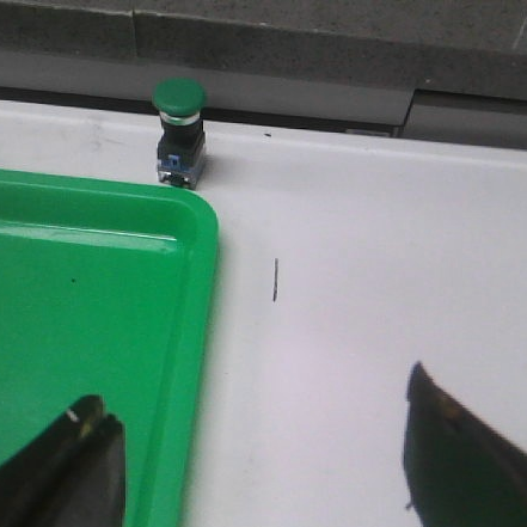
### I'm curious how wide the green button at pixel (178, 96) is. Reply in plain English.
About 3.6 centimeters.

